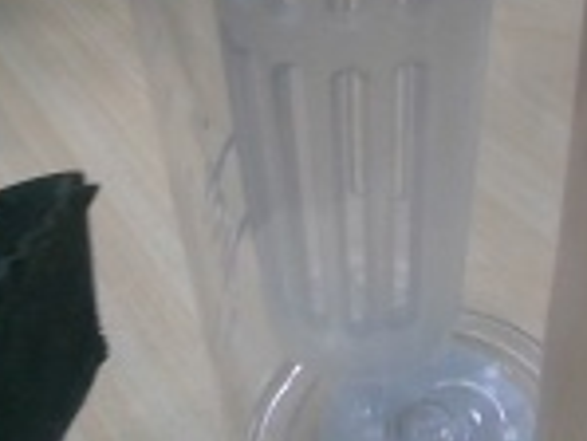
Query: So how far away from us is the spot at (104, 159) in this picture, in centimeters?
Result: 24.0 cm
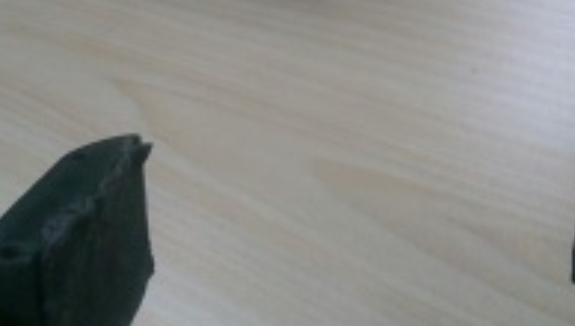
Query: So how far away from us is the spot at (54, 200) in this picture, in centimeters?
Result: 7.8 cm
